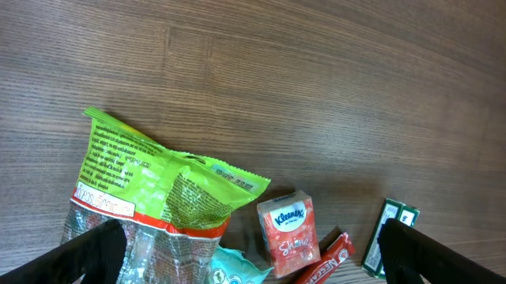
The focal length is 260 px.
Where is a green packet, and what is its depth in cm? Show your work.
Position in the image: (175, 190)
Edges: (144, 224), (175, 150)
Apparent span = sqrt((175 - 144)^2 + (224 - 150)^2) = 80 px
Real span ≈ 5.7 cm
Distance from the camera = focal length * real span / apparent span = 260 * 5.7 / 80 = 18.5 cm
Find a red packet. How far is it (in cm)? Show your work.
Position in the image: (285, 212)
Edges: (282, 197), (299, 268)
Apparent span = sqrt((299 - 282)^2 + (268 - 197)^2) = 73 px
Real span ≈ 7.4 cm
Distance from the camera = focal length * real span / apparent span = 260 * 7.4 / 73 = 26.4 cm
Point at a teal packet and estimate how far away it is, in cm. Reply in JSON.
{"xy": [232, 270], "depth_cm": 23.2}
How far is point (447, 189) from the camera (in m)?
0.380
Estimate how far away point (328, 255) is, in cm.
29.4
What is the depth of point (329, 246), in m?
0.304
